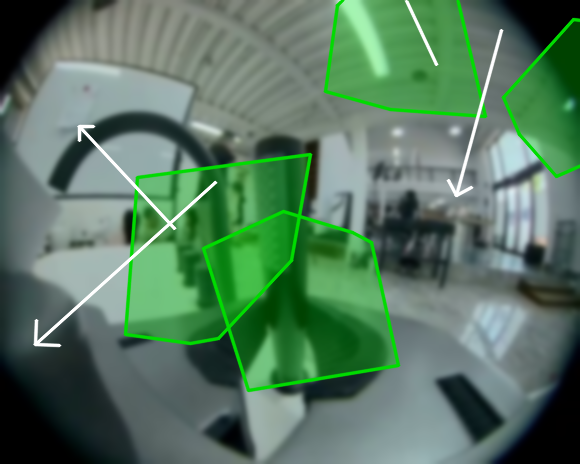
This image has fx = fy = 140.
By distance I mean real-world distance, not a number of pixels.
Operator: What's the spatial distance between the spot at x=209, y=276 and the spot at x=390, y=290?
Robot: 6.2 feet
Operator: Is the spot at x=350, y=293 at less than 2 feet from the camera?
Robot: No
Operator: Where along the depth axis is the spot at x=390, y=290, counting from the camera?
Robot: 4.4 feet
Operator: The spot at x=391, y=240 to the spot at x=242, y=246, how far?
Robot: 10.0 feet
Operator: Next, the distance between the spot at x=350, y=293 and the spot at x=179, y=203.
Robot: 14.5 feet
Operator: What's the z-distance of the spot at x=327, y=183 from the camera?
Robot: 10.2 feet
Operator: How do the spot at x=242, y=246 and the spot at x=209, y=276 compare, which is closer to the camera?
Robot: The spot at x=209, y=276
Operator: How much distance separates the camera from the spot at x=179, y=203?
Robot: 10.6 feet
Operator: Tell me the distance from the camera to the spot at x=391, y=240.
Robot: 6.7 feet
